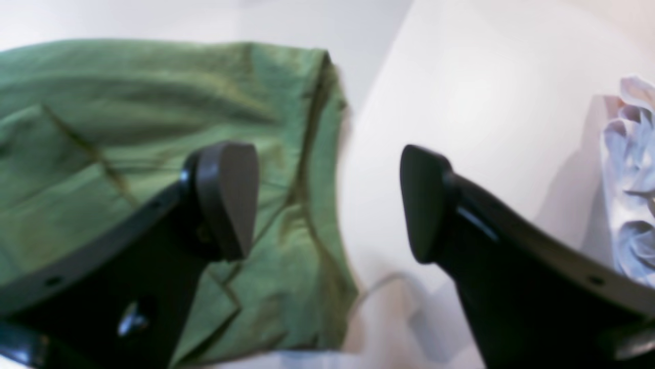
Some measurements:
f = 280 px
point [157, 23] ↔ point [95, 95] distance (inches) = 2.9
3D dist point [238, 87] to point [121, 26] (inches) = 3.7
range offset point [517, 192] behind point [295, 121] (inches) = 1.4
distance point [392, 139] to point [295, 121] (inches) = 3.1
